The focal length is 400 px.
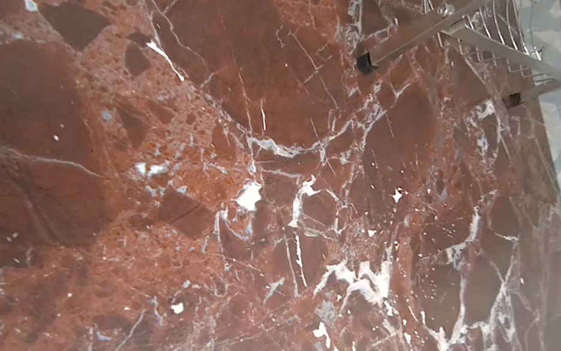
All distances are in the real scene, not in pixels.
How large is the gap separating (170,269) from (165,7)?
5.71 inches

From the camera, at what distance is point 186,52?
0.247 m

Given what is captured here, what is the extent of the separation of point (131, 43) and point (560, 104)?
2.229 ft

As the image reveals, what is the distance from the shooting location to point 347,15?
0.358 m

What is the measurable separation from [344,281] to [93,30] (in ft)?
0.729

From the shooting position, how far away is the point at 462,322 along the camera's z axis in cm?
38.5

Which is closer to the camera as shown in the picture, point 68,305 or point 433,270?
point 68,305

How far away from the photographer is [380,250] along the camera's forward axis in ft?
1.079

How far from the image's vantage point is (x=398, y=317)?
327mm

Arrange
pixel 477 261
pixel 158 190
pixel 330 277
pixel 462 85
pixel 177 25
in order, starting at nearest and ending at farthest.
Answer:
pixel 158 190 < pixel 177 25 < pixel 330 277 < pixel 477 261 < pixel 462 85

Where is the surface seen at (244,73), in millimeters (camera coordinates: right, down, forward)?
(-24, -64, 273)

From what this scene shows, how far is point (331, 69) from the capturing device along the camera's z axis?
13.01 inches

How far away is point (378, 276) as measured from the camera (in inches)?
12.65

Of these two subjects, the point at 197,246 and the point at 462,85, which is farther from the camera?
the point at 462,85

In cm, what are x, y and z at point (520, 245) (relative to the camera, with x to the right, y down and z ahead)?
(28.7, 8.0, 49.1)

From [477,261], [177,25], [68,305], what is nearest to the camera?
[68,305]

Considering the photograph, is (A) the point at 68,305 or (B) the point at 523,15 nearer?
(A) the point at 68,305

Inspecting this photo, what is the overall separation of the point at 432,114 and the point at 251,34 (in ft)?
0.735

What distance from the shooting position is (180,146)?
233mm

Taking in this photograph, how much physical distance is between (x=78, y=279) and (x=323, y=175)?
7.07 inches

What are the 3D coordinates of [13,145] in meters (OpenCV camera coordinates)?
(-0.122, -0.013, 0.179)

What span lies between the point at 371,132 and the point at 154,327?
23.0 centimetres

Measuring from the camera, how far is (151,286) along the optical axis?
0.206 meters
